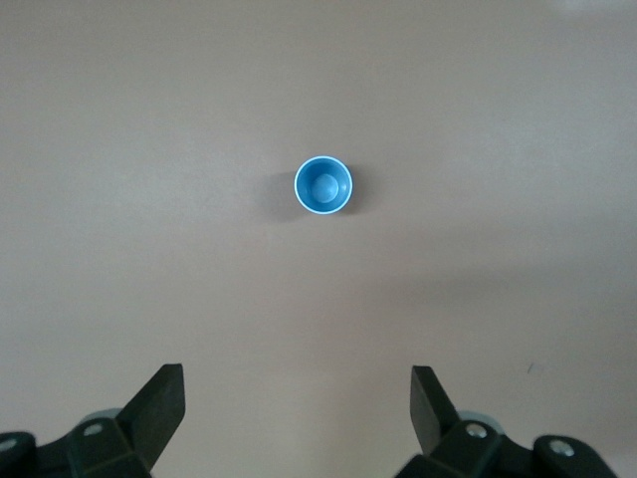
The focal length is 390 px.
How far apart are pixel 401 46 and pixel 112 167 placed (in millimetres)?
501

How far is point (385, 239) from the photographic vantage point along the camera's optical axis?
63.3cm

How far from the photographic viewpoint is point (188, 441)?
0.667m

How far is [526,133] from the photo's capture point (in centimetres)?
61.7

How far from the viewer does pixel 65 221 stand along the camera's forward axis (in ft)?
2.066

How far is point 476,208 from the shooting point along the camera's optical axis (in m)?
0.628

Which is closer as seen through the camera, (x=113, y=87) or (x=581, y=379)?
(x=113, y=87)

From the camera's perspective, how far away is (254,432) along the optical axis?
2.184 ft

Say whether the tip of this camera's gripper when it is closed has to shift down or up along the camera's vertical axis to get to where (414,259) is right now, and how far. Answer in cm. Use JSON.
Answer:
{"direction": "up", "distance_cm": 3.6}

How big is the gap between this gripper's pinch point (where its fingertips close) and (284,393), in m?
0.535

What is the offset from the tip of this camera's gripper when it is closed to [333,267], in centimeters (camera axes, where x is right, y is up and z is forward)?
(3.1, 2.3, 47.3)

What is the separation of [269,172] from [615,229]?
0.577 meters

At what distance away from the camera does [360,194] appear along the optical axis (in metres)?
0.626

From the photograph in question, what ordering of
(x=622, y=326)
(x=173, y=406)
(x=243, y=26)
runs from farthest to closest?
(x=622, y=326) > (x=243, y=26) > (x=173, y=406)

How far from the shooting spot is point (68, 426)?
66.4cm

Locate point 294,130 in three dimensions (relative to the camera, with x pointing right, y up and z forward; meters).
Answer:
(-0.044, 0.179, 0.616)

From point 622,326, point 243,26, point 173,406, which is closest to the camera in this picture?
point 173,406

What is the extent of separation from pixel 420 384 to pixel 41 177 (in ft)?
2.327

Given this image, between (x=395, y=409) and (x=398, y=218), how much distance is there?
1.079ft

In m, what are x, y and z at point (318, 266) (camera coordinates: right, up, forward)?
(-0.004, -0.038, 0.637)

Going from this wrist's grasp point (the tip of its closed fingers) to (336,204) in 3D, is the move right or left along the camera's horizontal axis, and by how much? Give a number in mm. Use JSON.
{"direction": "right", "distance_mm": 33}

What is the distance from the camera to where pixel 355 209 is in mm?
628

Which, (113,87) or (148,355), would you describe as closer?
(113,87)

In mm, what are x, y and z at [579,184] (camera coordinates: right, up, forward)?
(422, 96, 625)

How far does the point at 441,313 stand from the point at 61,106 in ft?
2.310

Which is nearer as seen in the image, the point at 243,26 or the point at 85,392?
the point at 243,26

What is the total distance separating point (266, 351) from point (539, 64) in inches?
25.29
